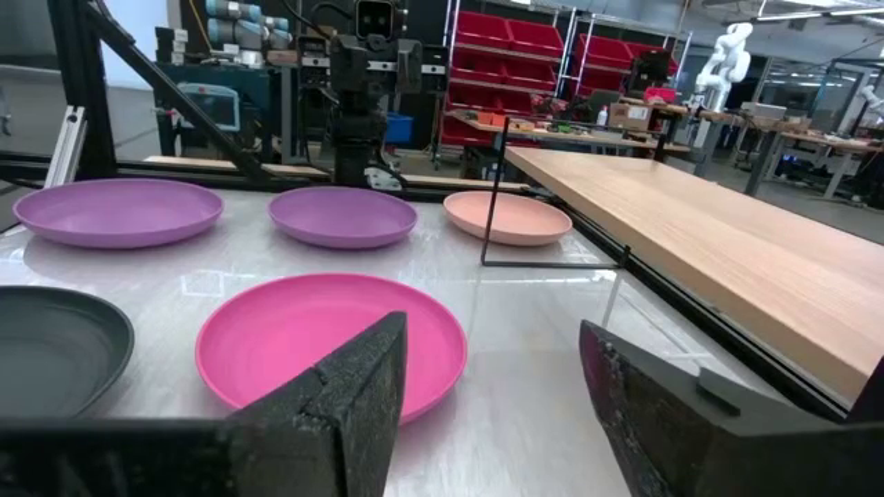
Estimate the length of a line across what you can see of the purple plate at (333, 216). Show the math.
Real size ≈ 18.2 cm
Edges: (271, 217), (416, 217)
Size in the image = 416 − 271 = 145 px
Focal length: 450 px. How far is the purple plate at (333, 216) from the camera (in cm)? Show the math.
Distance from the camera = focal length × real size / size in the image = 450 × 18.2 / 145 = 56.5 cm
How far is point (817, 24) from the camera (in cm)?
470.7
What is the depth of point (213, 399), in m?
0.29
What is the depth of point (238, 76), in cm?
234.1
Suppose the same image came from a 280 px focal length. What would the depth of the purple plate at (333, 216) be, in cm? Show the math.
Distance from the camera = focal length × real size / size in the image = 280 × 18.2 / 145 = 35.1 cm
